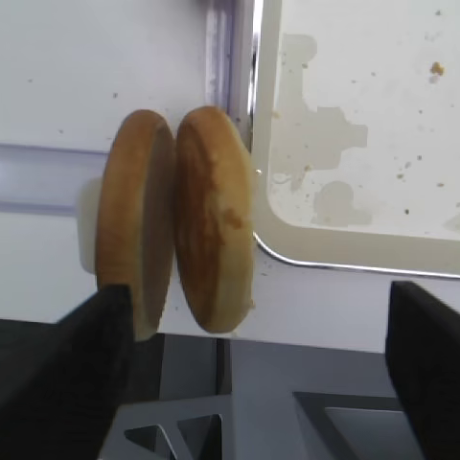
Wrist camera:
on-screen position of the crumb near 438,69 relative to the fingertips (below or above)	above
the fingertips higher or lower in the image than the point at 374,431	higher
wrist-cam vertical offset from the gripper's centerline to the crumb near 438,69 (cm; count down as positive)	-5.1
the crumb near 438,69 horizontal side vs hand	right
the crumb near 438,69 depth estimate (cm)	21.1
